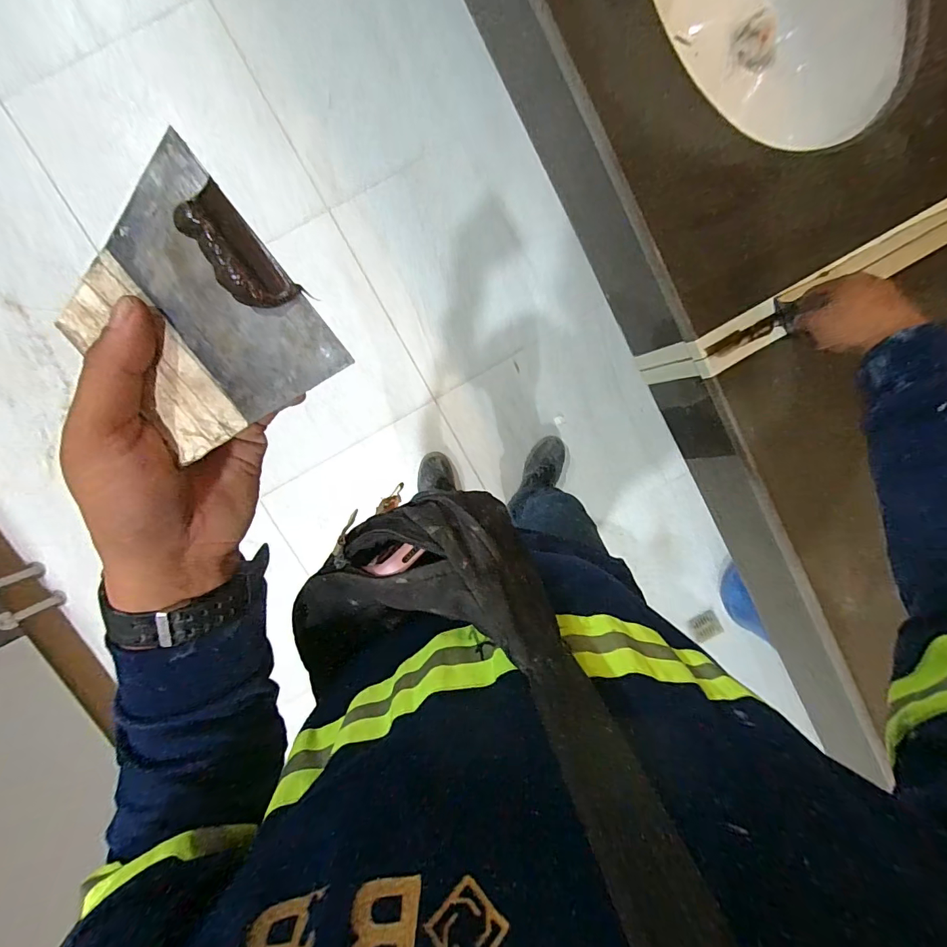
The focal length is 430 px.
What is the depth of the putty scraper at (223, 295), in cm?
18.3
